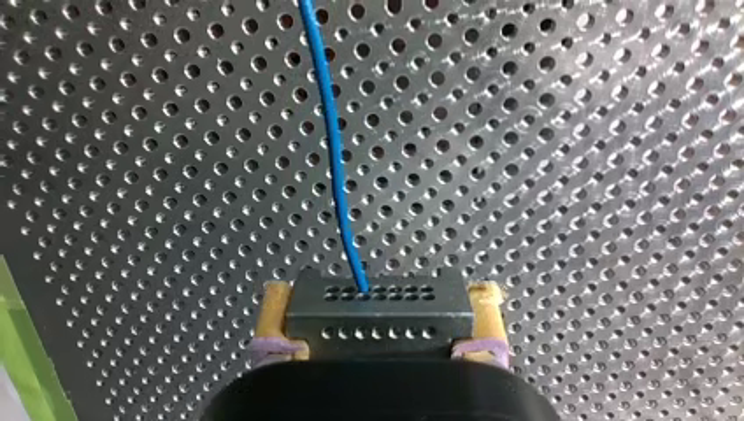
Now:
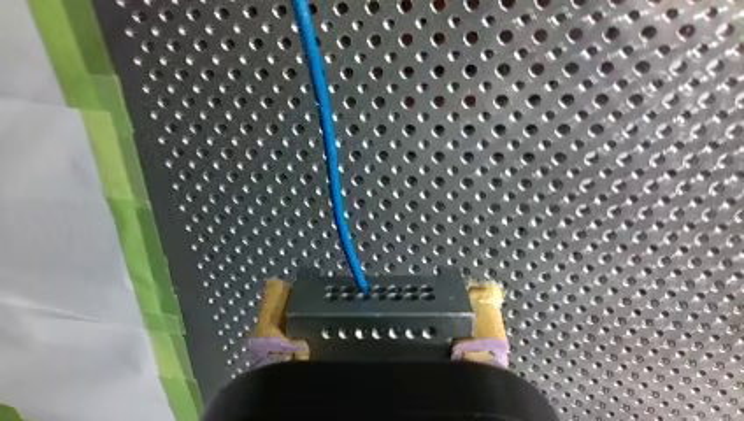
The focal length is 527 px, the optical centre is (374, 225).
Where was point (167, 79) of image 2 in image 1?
[22, 165]
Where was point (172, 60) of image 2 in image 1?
[24, 144]
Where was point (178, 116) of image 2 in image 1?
[39, 203]
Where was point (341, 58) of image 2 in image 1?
[205, 125]
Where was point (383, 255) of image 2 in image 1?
hidden
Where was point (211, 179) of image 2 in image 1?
[86, 267]
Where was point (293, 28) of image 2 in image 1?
[149, 99]
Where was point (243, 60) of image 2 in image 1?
[100, 137]
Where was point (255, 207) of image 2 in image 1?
[138, 292]
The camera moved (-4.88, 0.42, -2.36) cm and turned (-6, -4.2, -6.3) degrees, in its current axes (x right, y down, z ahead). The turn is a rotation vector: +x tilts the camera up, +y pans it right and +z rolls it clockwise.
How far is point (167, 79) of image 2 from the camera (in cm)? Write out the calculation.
Same point in image 1: (22, 165)
Lens distortion: small
Without the rotation = (22, 165) rotated by (6, 4.2, 6.3) degrees = (80, 77)
Parallax in x = 80 - 167 = -87 px
Pixels from centre = 80 - 374 = -294 px
Depth = (focal length * move right - pixels from centre * move ahead) / parallax = (527 * (-4.88) - (-294) * (-2.36)) / (-87) = (-2571.76 - 693.84) / (-87) = -3265.6 / (-87) = 37.5 cm
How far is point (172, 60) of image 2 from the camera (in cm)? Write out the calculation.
Same point in image 1: (24, 144)
Lens distortion: small
Without the rotation = (24, 144) rotated by (6, 4.2, 6.3) degrees = (83, 56)
Parallax in x = 83 - 172 = -89 px
Pixels from centre = 83 - 374 = -291 px
Depth = (focal length * move right - pixels from centre * move ahead) / parallax = (527 * (-4.88) - (-291) * (-2.36)) / (-89) = (-2571.76 - 686.76) / (-89) = -3258.52 / (-89) = 36.6 cm
